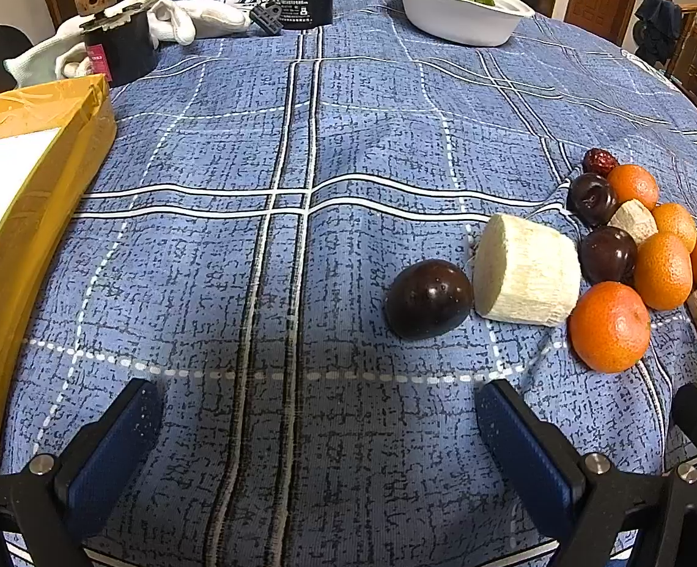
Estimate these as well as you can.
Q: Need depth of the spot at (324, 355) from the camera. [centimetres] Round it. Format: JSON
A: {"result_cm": 12}
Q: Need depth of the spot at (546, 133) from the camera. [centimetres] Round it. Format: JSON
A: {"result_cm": 21}
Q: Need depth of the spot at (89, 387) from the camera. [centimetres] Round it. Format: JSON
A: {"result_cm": 10}
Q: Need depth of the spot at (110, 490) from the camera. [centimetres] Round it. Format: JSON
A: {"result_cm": 7}
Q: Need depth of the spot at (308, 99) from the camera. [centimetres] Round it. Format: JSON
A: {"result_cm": 20}
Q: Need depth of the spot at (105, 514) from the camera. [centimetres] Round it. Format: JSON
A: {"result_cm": 6}
